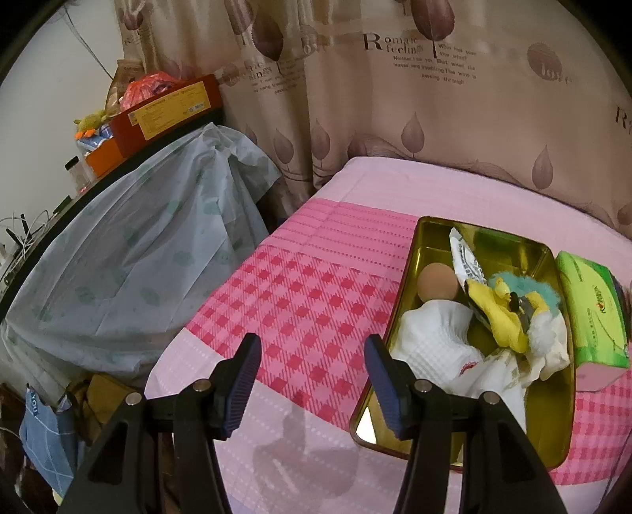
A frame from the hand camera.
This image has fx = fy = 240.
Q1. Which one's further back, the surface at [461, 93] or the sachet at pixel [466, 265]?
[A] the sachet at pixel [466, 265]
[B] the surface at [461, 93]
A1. B

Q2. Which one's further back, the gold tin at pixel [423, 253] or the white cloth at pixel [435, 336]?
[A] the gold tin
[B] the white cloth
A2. A

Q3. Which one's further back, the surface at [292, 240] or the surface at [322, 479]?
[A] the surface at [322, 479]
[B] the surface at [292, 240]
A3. B

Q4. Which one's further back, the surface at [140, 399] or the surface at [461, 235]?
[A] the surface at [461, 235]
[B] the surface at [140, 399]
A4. A

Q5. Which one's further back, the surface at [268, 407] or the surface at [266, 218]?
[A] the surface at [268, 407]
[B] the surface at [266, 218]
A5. B

